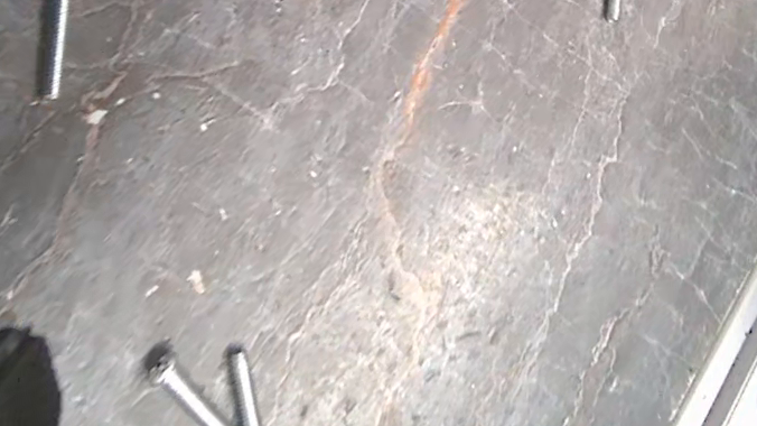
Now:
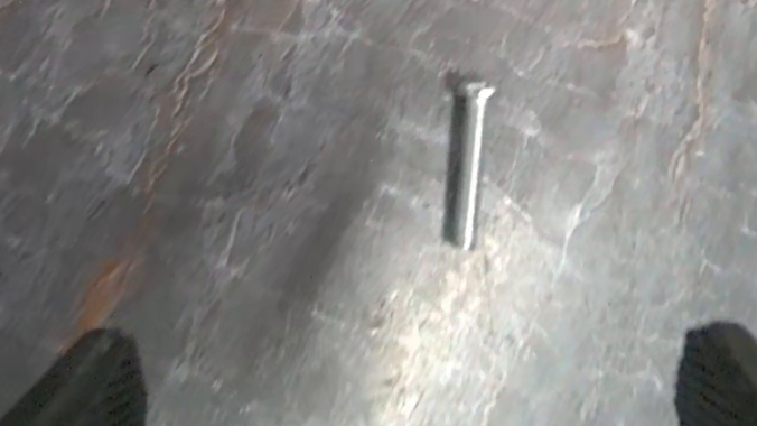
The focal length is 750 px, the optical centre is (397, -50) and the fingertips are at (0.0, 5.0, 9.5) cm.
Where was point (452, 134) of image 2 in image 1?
out of view
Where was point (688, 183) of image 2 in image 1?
[716, 20]
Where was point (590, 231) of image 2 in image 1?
[669, 31]
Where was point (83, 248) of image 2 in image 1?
out of view
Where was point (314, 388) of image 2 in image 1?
[545, 70]
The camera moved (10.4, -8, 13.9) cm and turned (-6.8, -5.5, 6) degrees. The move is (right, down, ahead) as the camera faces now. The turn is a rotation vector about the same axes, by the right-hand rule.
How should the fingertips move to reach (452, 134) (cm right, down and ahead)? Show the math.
In image 1: out of view, so can't triangulate
Depth ≈ 16.8 cm
Right of the camera ≈ 1.2 cm
Down from the camera ≈ 3.9 cm
From the fingertips = (right, down, depth) − fingertips = (1.2, 3.9, 16.8) − (0.0, 5.0, 9.5) = (1.2, -1.1, 7.3) cm
Would closing now pinch that exact spot? no
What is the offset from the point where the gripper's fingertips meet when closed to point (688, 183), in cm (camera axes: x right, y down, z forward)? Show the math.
In image 1: (716, 20)
Lens distortion: small
With the camera's turn undone = (716, 20) rotated by (6.8, 5.5, -6) degrees = (806, -107)
Parallax in y = -107 − 183 = -290 px
Pixels from centre = -107 − (-50) = -57 px
Depth = (focal length × move down − pixels from centre × move ahead) / parallax = (750 × (-8) − (-57) × 13.9) / (-290) = (-6000 − (-792.3)) / (-290) = -5207.7 / (-290) = 18.0 cm
Right of the camera ≈ 7.0 cm
Down from the camera ≈ 5.2 cm
From the fingertips = (right, down, depth) − fingertips = (7.0, 5.2, 18.0) − (0.0, 5.0, 9.5) = (7.0, 0.2, 8.5) cm
Would closing now pinch that exact spot? no
